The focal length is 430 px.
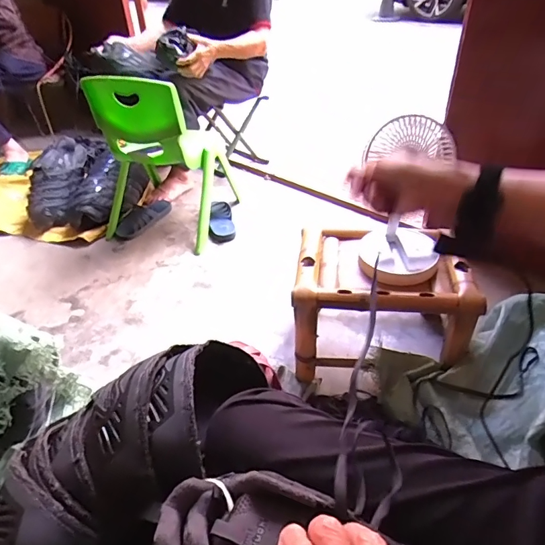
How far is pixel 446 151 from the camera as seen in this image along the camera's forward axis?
0.812 m

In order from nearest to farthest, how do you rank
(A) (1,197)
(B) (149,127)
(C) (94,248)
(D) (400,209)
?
(D) (400,209), (B) (149,127), (C) (94,248), (A) (1,197)

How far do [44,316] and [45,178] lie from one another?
2.005 feet

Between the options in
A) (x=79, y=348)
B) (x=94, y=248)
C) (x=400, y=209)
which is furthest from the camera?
(x=94, y=248)

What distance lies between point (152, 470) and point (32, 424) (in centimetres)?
59.6

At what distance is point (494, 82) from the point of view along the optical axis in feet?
3.527

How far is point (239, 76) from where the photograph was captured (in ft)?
5.403

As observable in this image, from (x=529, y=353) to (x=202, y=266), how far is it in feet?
3.094

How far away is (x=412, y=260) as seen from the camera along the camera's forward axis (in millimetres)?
895

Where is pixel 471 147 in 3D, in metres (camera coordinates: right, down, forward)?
(0.615, -0.385, 1.326)

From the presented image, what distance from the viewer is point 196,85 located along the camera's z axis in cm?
153.9

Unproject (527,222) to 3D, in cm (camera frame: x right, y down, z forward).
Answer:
(24.6, -4.8, 41.4)

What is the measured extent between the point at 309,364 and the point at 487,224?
0.594 m

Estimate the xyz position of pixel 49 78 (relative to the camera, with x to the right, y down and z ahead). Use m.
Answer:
(-1.072, -0.933, 2.062)

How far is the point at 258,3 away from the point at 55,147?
3.235ft

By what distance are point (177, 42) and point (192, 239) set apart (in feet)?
2.111

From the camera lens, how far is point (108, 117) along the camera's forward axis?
1278mm

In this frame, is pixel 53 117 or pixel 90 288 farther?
pixel 53 117

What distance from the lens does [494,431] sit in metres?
0.773

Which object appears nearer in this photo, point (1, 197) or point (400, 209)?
point (400, 209)

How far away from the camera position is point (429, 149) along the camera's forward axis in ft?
2.706

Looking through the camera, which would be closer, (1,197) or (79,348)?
(79,348)

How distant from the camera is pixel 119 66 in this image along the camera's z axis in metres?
1.501
